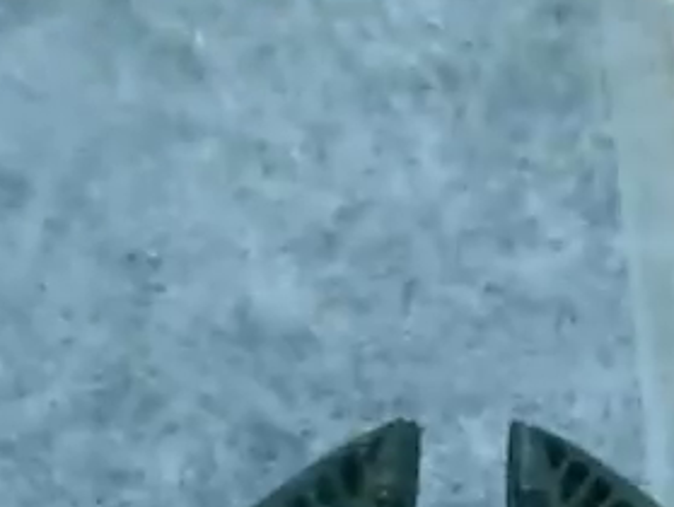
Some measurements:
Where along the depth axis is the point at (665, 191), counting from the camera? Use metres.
0.136 m
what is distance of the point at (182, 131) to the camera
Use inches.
5.8 in
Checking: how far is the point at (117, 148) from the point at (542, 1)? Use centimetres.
5.9 cm
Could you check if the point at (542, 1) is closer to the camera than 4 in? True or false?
false
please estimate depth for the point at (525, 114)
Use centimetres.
14.0 cm
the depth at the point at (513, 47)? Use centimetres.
14.1 cm
